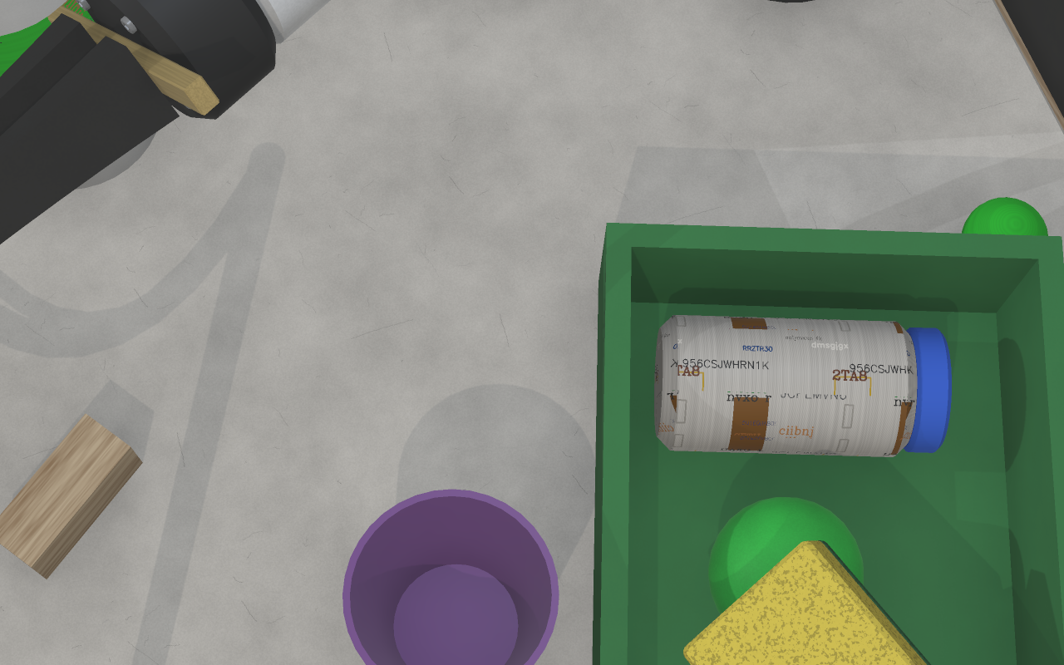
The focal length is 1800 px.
[request] What's the depth of the jar @ <800, 386> in this frame?
[reply] about 781 millimetres
[request] The surface at <580, 339> is less than 300 millimetres from camera, true? Answer yes or no.
[reply] no
[request] What's the camera's distance to the block @ <66, 495>?
[reply] about 796 millimetres
[request] If you stretched a string from the block @ <66, 495> straight to the surface at <580, 339>, how long would it be?
[reply] about 245 millimetres
[request] Say the depth of the cup @ <450, 584>.
[reply] about 810 millimetres
[request] Please tell me the depth of the surface at <293, 554> as seen from the camera.
[reply] about 818 millimetres
[request] How far is the surface at <7, 9> away from the jar @ <800, 386>?
[reply] about 363 millimetres
[request] I want to know how far the surface at <74, 324> is from the camera.
[reply] about 852 millimetres
